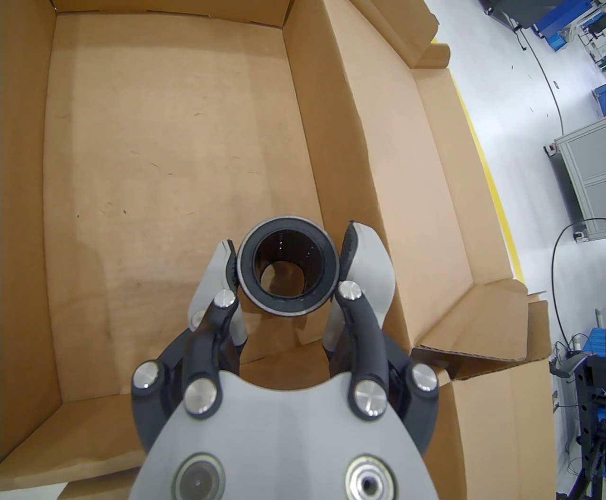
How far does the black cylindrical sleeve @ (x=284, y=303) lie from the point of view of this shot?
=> Around 10.6 centimetres.
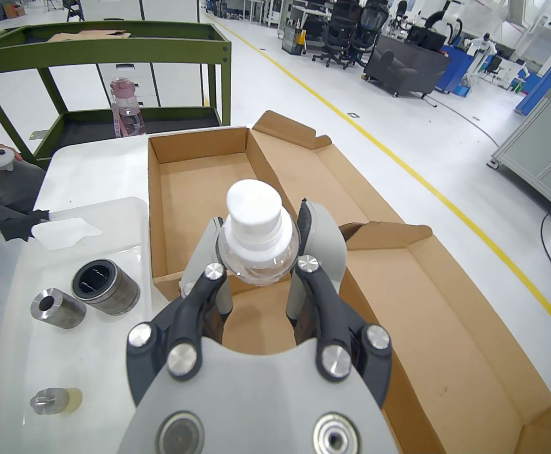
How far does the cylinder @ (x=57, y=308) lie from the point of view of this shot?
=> Around 22.3 centimetres.
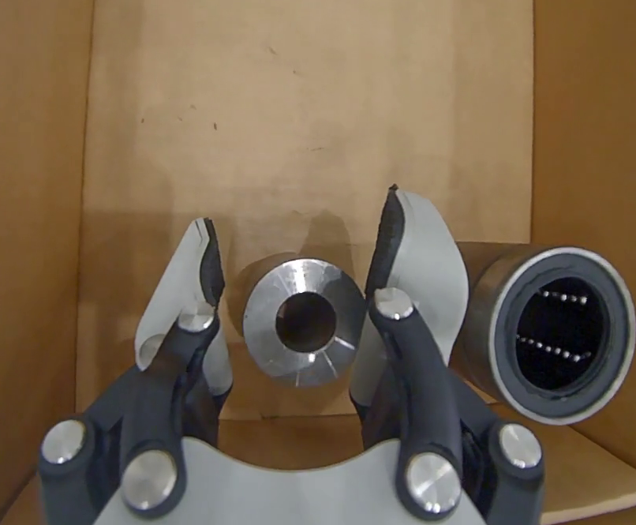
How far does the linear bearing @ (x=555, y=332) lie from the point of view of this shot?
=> Around 12.1 centimetres.
